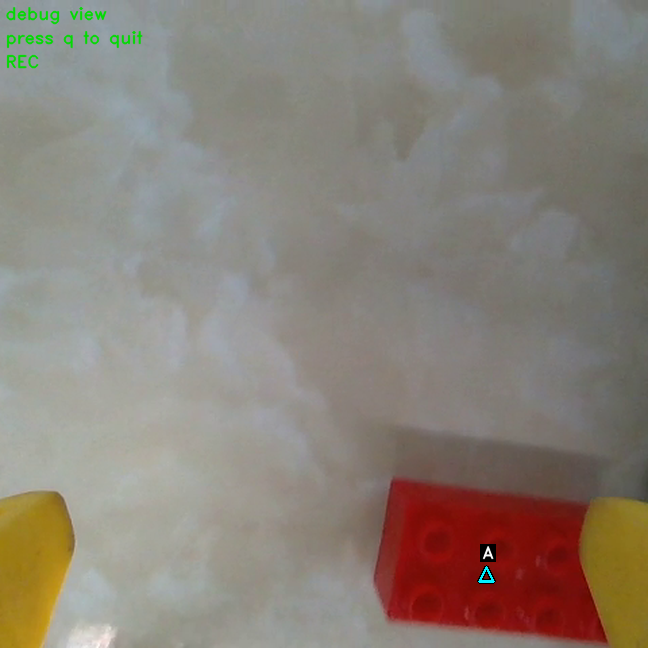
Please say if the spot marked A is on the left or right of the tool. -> right
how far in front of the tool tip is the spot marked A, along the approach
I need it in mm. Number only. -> 24
